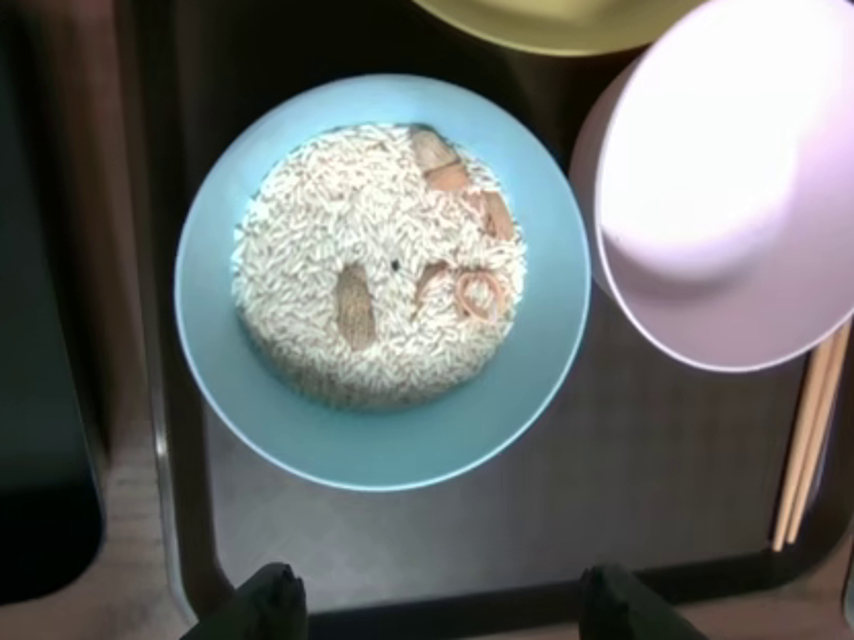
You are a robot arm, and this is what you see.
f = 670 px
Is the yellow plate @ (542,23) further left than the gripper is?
No.

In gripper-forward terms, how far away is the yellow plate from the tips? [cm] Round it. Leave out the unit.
18

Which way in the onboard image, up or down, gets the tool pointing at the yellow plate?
up

